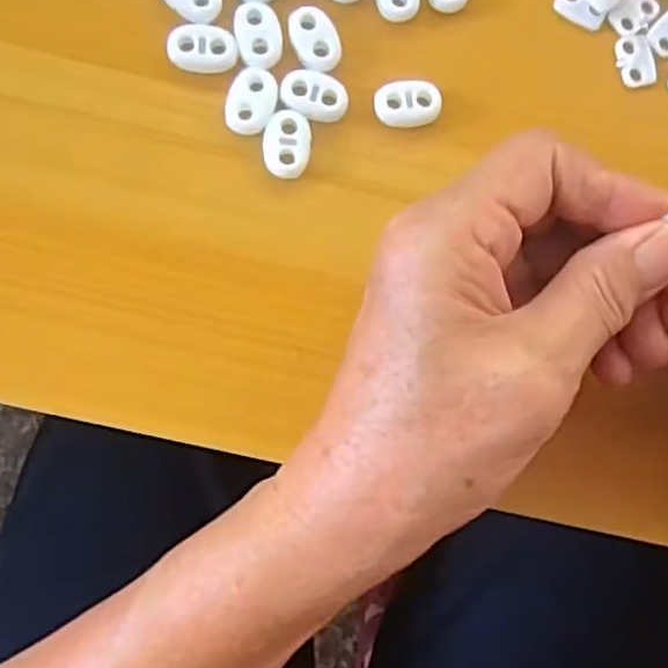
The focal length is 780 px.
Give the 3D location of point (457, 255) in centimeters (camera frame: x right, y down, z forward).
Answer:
(3.1, -2.0, 19.3)

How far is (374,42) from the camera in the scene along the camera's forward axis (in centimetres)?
26.5

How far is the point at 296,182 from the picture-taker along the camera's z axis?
25.8cm

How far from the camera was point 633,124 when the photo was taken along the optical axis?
271mm

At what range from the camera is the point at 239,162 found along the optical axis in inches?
10.09

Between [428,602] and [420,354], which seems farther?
[428,602]

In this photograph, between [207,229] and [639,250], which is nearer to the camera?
[639,250]

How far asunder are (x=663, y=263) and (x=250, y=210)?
0.13 meters

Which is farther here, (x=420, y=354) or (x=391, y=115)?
(x=391, y=115)

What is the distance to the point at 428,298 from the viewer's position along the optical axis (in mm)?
193

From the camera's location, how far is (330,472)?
0.659ft

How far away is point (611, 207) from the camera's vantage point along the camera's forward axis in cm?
20.7

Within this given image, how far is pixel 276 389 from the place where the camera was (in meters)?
0.25

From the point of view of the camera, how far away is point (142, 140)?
0.841ft

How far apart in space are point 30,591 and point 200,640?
0.18 meters

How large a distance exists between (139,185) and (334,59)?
0.08 metres

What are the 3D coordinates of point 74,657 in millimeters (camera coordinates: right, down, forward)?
(-70, 88, 217)

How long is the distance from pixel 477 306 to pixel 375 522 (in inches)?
2.36

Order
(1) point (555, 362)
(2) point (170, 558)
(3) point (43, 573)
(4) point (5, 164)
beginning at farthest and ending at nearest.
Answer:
(3) point (43, 573), (4) point (5, 164), (2) point (170, 558), (1) point (555, 362)

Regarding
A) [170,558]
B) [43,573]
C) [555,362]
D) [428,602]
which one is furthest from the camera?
[428,602]

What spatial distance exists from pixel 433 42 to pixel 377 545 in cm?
17.1

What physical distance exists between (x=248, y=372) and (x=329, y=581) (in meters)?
0.08

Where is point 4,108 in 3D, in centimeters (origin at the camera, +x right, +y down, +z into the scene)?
(-10.7, -7.3, 25.6)
